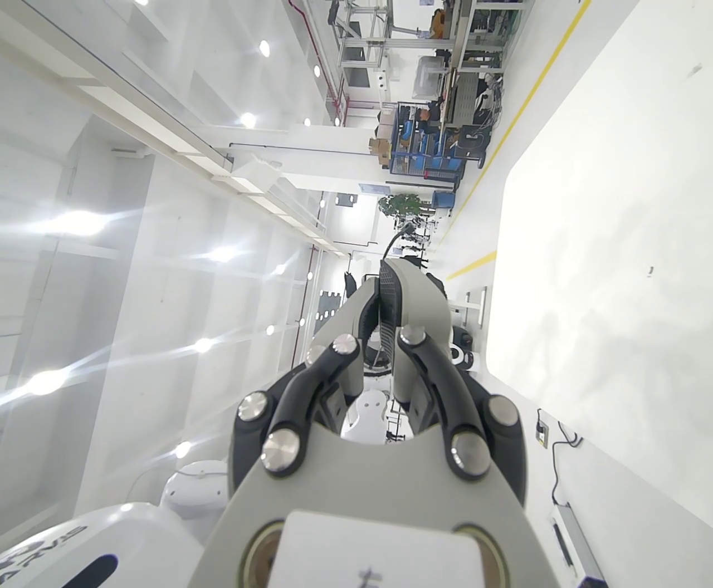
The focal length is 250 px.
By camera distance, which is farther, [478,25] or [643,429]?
[478,25]

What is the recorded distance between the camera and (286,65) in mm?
5915

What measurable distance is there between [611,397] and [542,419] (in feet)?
4.897

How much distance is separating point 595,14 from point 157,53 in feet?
18.967

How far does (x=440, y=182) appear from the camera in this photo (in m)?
5.079

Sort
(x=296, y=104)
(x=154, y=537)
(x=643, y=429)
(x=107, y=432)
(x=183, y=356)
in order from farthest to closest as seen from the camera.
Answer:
(x=296, y=104) → (x=183, y=356) → (x=107, y=432) → (x=154, y=537) → (x=643, y=429)

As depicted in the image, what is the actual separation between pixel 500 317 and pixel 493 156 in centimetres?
323.4

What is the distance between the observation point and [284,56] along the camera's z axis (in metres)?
5.874

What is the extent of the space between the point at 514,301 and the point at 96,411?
615.6 centimetres

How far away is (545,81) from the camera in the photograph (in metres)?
2.069

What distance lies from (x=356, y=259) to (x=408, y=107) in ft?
16.049

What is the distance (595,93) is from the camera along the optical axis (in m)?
0.395

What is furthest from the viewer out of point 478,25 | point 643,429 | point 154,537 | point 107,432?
point 107,432

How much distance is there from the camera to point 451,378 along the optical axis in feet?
0.246

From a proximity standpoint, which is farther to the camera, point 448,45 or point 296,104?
point 296,104

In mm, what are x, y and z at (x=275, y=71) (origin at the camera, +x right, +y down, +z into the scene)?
(-2338, -4642, 5657)

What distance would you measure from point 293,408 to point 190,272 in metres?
6.214

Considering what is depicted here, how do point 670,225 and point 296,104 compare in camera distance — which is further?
point 296,104

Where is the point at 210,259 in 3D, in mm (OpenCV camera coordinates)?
(-3632, -341, 5352)

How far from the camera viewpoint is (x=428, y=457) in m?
0.060

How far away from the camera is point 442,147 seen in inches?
164.96

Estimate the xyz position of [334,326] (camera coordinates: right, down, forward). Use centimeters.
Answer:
(-1.7, 2.1, 9.9)

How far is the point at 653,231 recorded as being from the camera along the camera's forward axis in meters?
0.268
